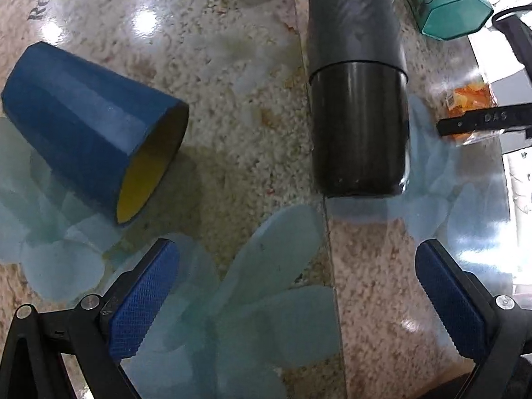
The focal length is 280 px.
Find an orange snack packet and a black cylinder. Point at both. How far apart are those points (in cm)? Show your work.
Orange snack packet: pixel (469, 99), depth ≈ 25.4 cm
Black cylinder: pixel (356, 80), depth ≈ 16.8 cm
Offset across the image ≈ 14.3 cm
Depth offset = 25.4 − 16.8 = 8.6 cm
Straight-line distance = √(offset across the image² + depth offset²) = √(14.3² + 8.6²) = 16.7 cm
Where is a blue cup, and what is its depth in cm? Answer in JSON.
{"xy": [91, 136], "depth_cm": 9.7}
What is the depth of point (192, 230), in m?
0.170
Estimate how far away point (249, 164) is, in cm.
19.5
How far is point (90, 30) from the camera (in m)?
0.159
